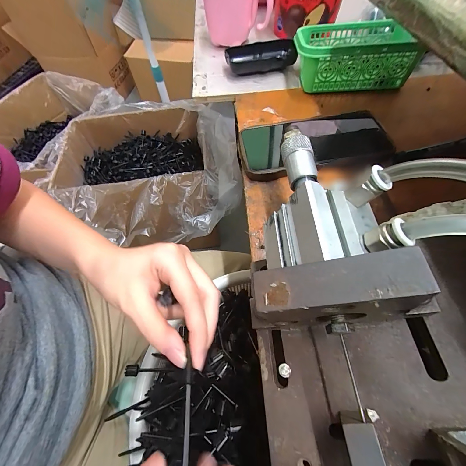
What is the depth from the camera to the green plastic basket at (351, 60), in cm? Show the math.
Edge pixels: (299, 62), (425, 51)
Real span across the view ≈ 17.4 cm
Span in the image = √((425 − 299)² + (62 − 51)²) = 126 px
Focal length ≈ 230 px
Depth = focal length × real span / span in the image = 230 × 17.4 / 126 = 31.8 cm
